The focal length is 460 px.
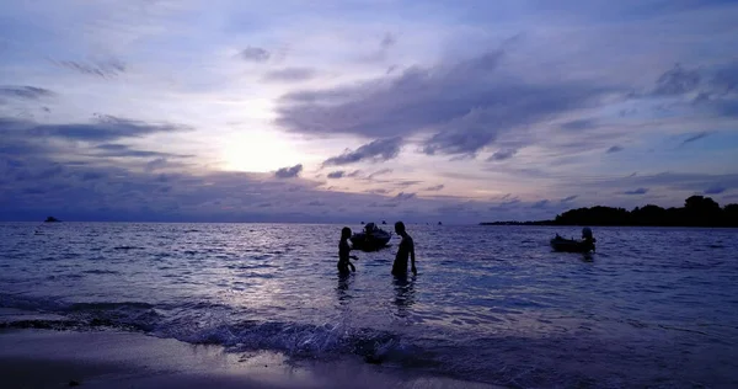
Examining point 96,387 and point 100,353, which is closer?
point 96,387

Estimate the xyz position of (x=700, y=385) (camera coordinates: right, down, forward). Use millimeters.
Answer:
(4739, 2734, 6559)

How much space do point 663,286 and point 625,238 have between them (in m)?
62.8

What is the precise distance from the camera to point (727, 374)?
707 cm

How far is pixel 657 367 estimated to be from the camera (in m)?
7.37

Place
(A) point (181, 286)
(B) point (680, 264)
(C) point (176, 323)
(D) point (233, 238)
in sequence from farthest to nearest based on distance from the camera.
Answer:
(D) point (233, 238) → (B) point (680, 264) → (A) point (181, 286) → (C) point (176, 323)

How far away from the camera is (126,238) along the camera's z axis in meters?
59.5

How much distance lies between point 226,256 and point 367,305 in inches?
828

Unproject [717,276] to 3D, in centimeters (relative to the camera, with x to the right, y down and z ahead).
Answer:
(1606, 377, 2112)

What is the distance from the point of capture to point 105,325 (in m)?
9.62

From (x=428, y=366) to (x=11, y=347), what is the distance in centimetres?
689

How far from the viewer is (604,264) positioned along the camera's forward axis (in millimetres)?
27391

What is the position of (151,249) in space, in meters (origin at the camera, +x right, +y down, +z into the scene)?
(-17.67, 4.46, 37.34)

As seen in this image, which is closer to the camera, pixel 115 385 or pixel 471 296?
pixel 115 385

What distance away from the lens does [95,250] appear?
3438 cm

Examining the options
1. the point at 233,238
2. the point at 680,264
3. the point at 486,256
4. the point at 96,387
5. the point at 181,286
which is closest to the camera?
the point at 96,387

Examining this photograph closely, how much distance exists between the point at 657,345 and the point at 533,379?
12.1ft

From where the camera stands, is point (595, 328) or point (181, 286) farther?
point (181, 286)

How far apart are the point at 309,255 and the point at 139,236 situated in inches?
1733

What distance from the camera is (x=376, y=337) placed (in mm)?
8664

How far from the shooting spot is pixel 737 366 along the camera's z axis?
751 cm

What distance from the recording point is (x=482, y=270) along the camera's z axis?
76.5ft

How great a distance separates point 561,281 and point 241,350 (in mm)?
14581
